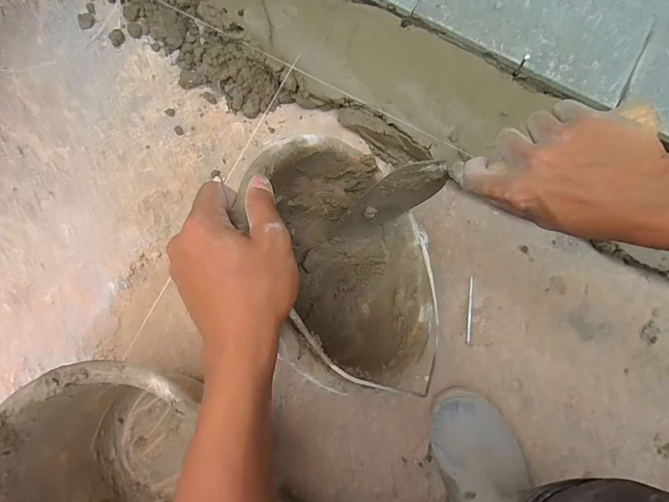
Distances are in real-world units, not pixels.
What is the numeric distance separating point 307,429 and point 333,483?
7.6 cm

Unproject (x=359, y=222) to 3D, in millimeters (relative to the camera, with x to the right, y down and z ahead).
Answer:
(28, -32, 420)

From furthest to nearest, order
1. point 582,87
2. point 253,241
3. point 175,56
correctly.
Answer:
point 175,56 → point 582,87 → point 253,241

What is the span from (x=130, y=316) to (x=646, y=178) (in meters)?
0.588

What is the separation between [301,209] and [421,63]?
0.282m

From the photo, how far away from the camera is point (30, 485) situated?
1.302 feet

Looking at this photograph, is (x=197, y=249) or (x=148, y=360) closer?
(x=197, y=249)

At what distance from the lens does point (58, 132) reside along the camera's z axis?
0.543m

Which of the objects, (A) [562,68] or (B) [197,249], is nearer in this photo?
(B) [197,249]

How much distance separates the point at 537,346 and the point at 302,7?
0.583 metres

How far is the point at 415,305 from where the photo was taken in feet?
1.426

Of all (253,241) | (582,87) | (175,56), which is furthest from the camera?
(175,56)

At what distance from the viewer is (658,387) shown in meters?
0.503

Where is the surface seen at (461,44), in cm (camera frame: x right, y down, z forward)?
(17.9, -29.0, 52.1)

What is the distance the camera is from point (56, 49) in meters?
0.555

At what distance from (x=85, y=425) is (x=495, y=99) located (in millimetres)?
692

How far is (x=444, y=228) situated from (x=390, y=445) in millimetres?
308

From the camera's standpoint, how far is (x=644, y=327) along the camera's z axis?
0.510 metres

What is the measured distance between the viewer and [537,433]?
1.640ft

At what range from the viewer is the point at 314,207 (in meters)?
0.436

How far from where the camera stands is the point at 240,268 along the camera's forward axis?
0.775 feet

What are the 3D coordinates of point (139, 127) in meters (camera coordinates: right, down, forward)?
(-0.289, -0.182, 0.549)

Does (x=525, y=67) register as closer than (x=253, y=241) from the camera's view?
No
